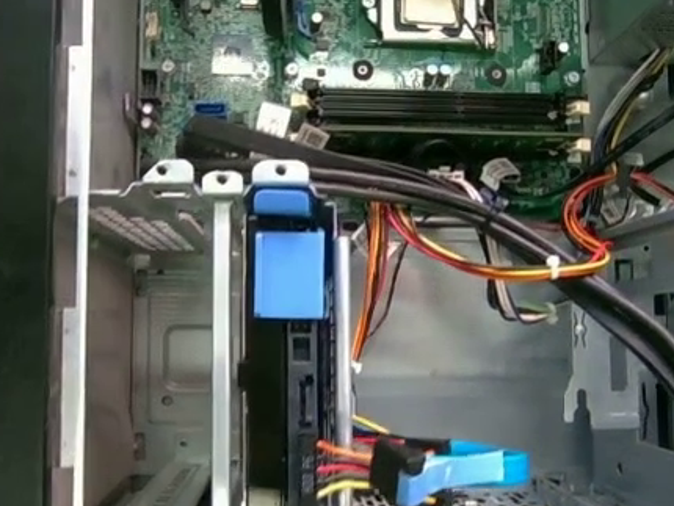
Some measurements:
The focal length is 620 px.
Measured from the camera, the spot at pixel (323, 85) is 34.3 cm away.
The camera sees the disk at pixel (286, 384) at a depth of 18.9 cm.
Straight-line distance, the spot at pixel (561, 253) to the disk at pixel (286, 384): 14.1 cm.
The 3D distance between the spot at pixel (467, 268) and the spot at pixel (323, 85) comes to 14.1 cm.
The spot at pixel (209, 65) appears at a camera distance of 34.0 cm.
The estimated distance from the spot at pixel (610, 340) to the spot at pixel (209, 65) is 25.0 cm.
Of the spot at pixel (514, 155) and the spot at pixel (190, 152), the one sitting further away is the spot at pixel (514, 155).
The camera sees the spot at pixel (561, 253) at a depth of 26.5 cm.
